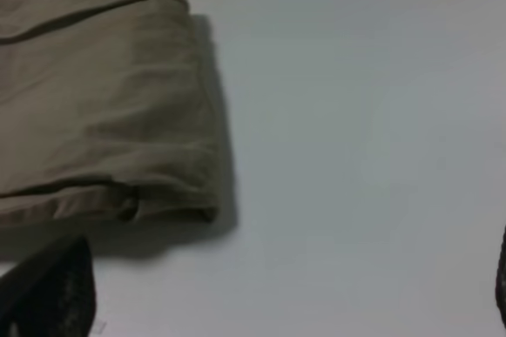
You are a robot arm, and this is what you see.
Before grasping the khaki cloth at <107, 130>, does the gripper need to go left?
yes
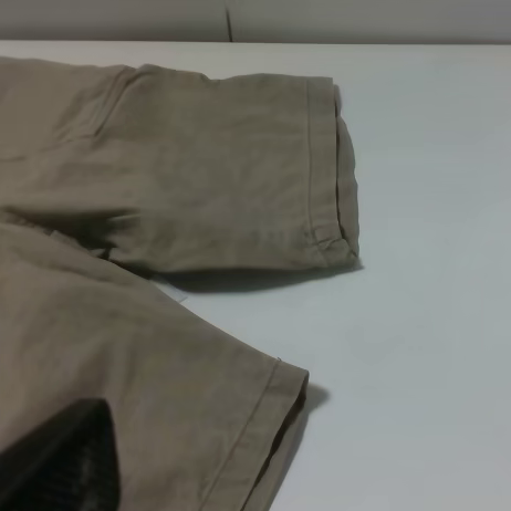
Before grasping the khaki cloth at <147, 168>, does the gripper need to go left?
yes
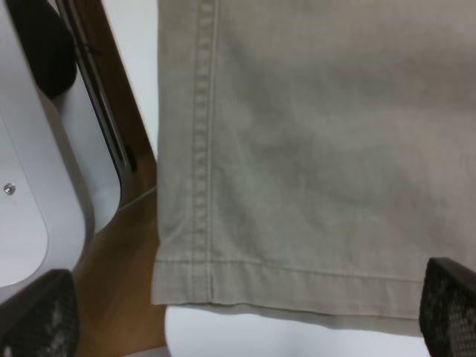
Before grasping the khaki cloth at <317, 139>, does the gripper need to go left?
no
